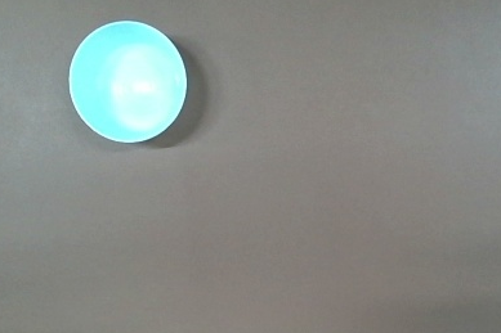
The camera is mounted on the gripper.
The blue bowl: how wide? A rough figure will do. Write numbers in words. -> Twelve centimetres.
